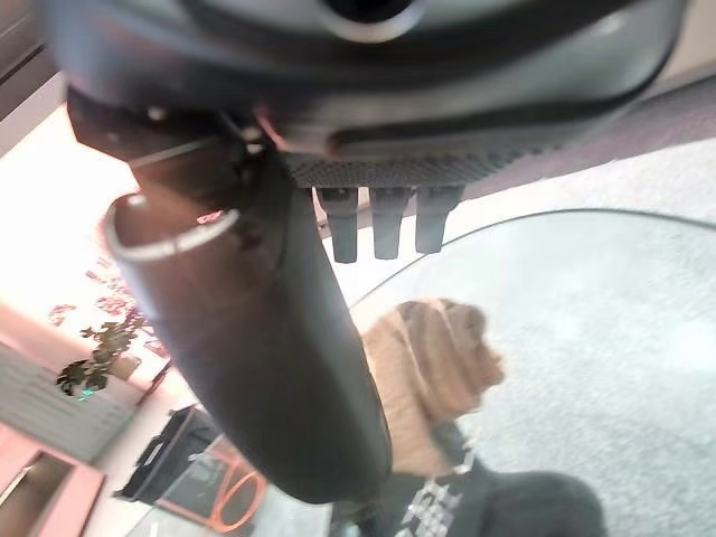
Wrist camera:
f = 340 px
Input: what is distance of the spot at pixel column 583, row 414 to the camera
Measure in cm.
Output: It's roughly 48.4 cm from the lens.
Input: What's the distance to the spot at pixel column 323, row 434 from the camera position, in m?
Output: Maybe 0.088 m.
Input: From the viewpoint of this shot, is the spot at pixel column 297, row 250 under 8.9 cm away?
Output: Yes
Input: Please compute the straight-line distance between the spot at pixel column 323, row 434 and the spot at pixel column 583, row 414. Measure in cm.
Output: 54.1 cm
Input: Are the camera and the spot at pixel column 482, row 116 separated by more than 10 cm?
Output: No
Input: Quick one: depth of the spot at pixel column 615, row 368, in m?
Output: 0.495 m from the camera.
